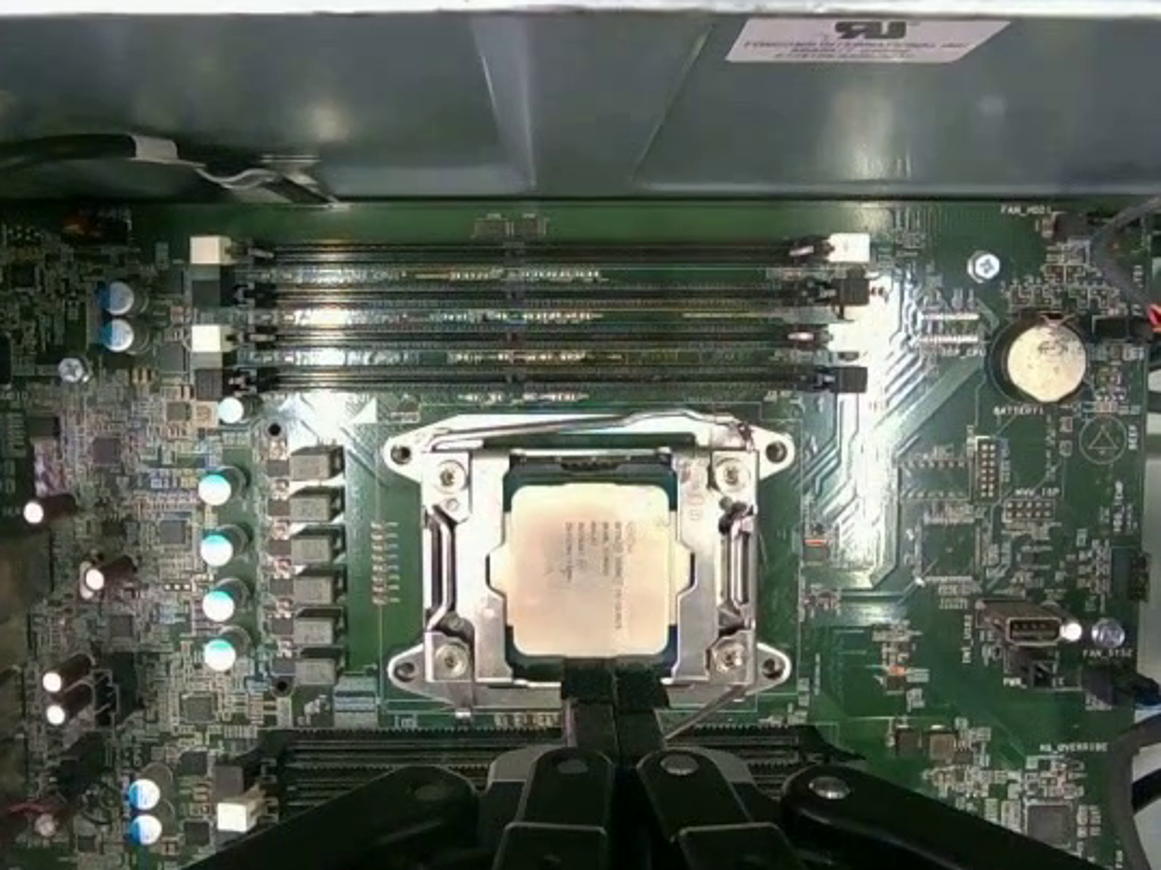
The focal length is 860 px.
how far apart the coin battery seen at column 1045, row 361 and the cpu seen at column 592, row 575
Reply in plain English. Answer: Best guess: 4.9 in.
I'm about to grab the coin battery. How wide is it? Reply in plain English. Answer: Something like 0.9 in.
